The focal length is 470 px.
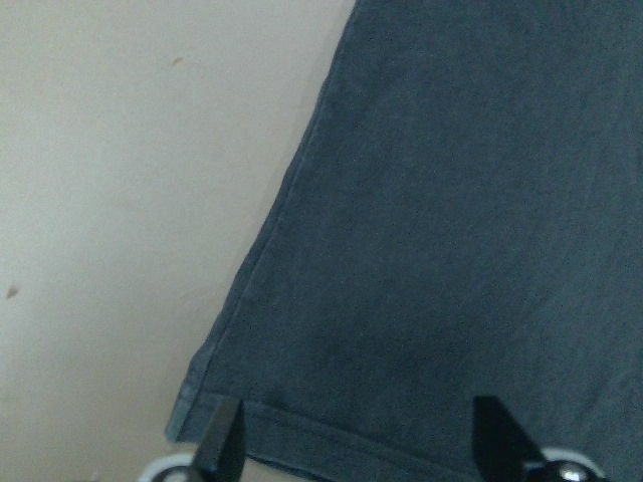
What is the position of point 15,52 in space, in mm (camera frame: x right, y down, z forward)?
(-133, -83, 201)

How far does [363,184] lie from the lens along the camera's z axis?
0.726 ft

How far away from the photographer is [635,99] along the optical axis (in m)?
0.262

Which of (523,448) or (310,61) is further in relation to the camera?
(310,61)

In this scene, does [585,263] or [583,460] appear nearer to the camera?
[583,460]

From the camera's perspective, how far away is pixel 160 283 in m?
0.205

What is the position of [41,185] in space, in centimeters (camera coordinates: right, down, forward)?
(-12.0, -2.5, 19.9)

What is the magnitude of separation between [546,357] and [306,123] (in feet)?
0.527

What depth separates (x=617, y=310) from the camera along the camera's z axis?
9.32 inches

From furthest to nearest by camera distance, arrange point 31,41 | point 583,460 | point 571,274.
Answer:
point 571,274 → point 31,41 → point 583,460

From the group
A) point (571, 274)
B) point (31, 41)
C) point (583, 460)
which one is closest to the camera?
point (583, 460)

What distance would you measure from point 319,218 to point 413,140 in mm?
61

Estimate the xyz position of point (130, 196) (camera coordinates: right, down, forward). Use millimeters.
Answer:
(-85, -21, 206)

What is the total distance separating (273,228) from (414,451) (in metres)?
0.116

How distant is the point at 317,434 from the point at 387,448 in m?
0.031

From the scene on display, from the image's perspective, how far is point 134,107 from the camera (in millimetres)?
210

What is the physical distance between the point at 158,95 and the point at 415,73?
0.406 feet

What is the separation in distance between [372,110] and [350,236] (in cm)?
6.4

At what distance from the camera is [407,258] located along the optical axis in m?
0.217

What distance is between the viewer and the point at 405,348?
210mm

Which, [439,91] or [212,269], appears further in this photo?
[439,91]

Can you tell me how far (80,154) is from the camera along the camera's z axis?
20.3 centimetres

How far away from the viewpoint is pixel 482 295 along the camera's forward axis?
8.68 inches
